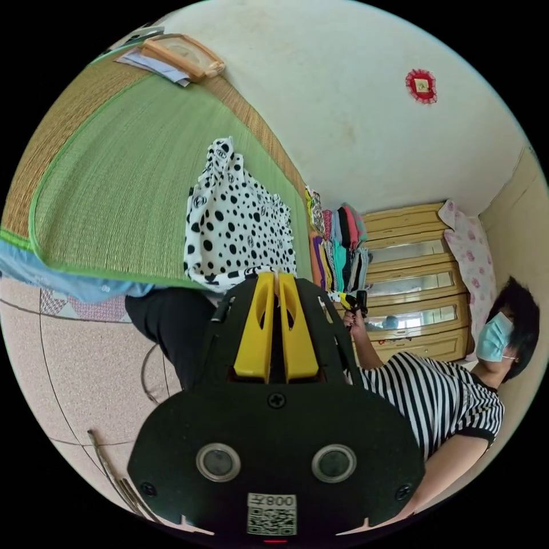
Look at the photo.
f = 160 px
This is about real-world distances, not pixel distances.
distance from the spot at pixel [350, 194] to the spot at pixel [243, 366] is roughly 78.3 inches
The camera sees the spot at pixel [399, 175] at a depth of 45.6 inches.
Relative to the spot at pixel [243, 366], the spot at pixel [389, 229] is further back by 66.9 inches.
In camera coordinates, the spot at pixel [315, 266] has a depth of 47.2 inches.
